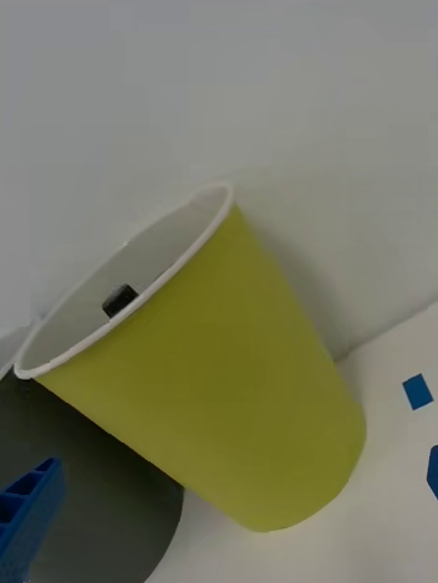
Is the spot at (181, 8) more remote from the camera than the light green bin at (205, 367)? Yes.
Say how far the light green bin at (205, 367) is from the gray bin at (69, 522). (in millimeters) About 202 mm.
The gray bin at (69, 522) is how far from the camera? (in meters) About 0.39 m.
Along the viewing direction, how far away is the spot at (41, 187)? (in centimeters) About 45 cm.
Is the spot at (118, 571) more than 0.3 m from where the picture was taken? Yes.
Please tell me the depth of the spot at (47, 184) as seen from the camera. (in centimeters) About 45 cm.
